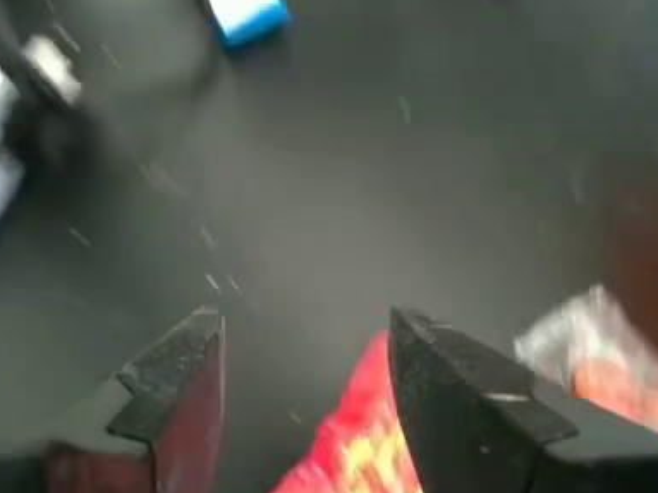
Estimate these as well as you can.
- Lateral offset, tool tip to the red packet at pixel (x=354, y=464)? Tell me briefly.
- It's 22 mm to the right.
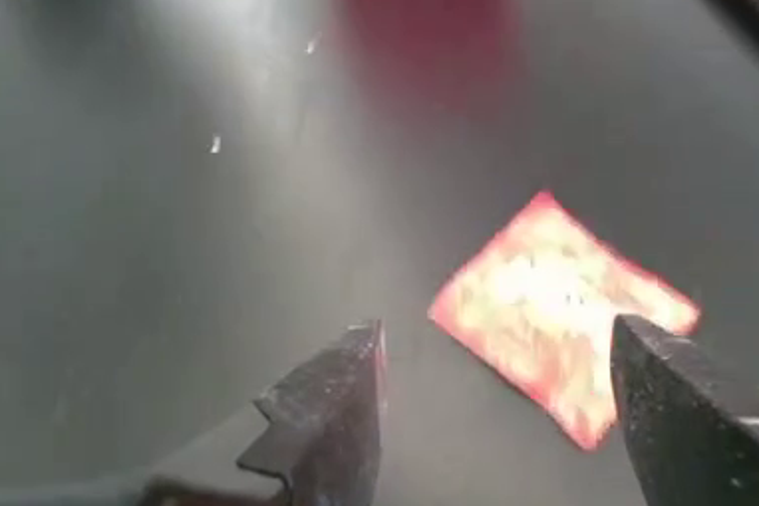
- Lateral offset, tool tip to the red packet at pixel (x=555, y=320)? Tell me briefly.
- It's 39 mm to the right.
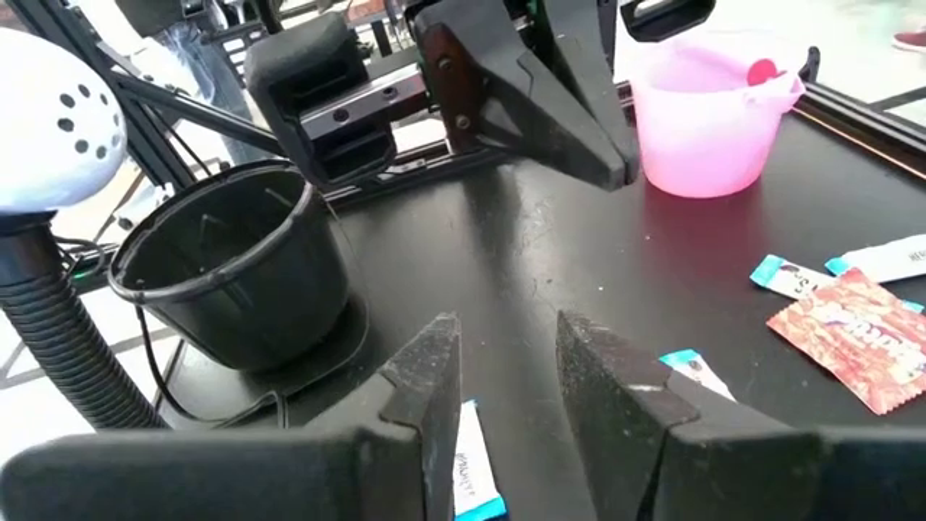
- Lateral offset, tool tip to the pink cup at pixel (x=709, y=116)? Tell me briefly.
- It's 198 mm to the right.
